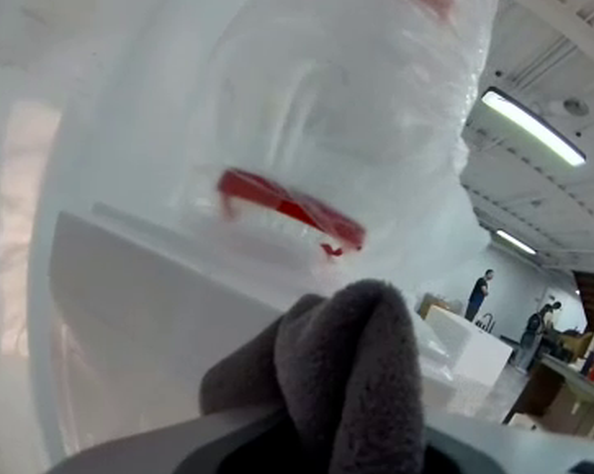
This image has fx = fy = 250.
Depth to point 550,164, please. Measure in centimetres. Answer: 199.7 cm
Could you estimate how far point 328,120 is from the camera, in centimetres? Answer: 15.7 cm
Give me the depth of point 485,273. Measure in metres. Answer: 3.855 m
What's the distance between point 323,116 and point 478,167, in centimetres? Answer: 400.9 cm
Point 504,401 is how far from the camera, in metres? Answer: 1.695 m
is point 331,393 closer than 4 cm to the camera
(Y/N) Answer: N
